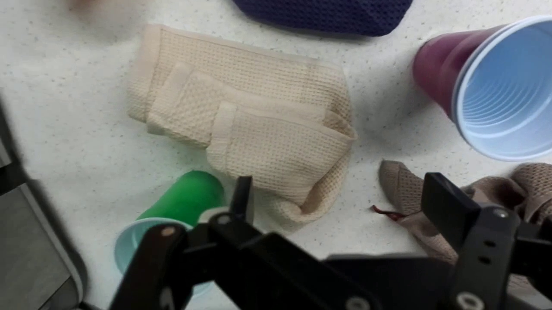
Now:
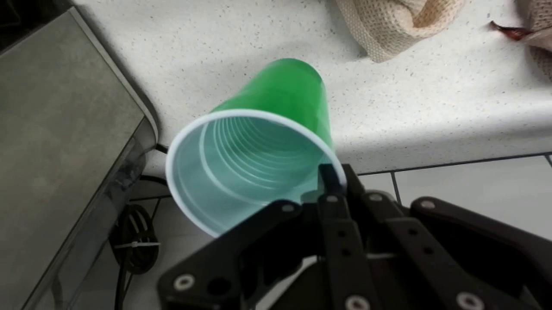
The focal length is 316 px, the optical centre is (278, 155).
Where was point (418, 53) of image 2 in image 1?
[321, 227]
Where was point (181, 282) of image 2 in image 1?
on the gripper
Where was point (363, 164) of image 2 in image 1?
out of view
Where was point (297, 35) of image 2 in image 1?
hidden
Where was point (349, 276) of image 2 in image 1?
on the gripper
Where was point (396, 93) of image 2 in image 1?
hidden
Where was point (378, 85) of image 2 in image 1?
hidden
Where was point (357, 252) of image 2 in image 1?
on the gripper
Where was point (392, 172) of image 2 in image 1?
out of view
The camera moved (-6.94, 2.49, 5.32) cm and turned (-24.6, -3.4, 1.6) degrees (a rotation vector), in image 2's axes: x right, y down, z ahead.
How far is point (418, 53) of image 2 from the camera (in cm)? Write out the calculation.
Match in image 1: (321, 227)
Lens distortion: small
Without the rotation = (321, 227) rotated by (24.6, 3.4, -1.6) degrees = (340, 88)
Parallax in x = 340 − 418 = -78 px
Pixels from centre = 340 − 278 = 62 px
Depth = (focal length × move right − pixels from centre × move ahead) ÷ parallax = (316 × (-6.94) − 62 × 5.32) ÷ (-78) = (-2193.04 − 329.84) ÷ (-78) = -2522.88 ÷ (-78) = 32.3 cm
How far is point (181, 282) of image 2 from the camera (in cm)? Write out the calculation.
Match in image 1: it moves with the camera, so can't triangulate
Depth ≈ 8.5 cm
